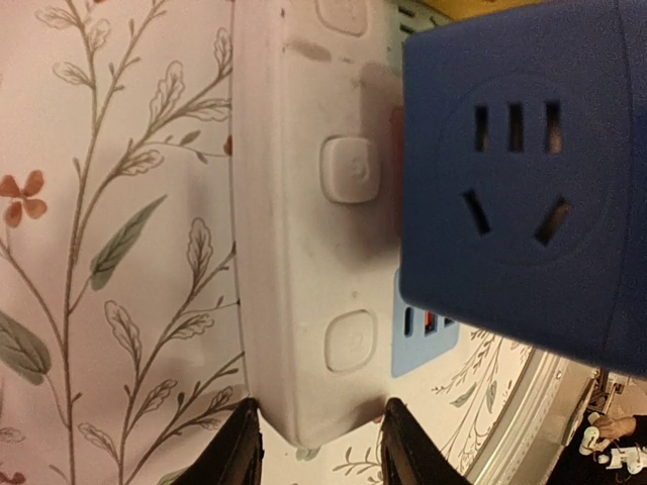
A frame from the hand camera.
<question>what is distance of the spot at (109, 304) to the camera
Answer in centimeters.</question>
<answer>7.6</answer>
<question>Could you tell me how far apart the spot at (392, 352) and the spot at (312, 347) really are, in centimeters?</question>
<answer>2.8</answer>
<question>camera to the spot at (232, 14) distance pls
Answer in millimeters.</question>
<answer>85</answer>
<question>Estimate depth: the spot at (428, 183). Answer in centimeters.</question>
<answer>6.2</answer>
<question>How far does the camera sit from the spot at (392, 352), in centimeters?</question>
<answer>9.1</answer>
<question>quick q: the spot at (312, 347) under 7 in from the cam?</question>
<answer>yes</answer>
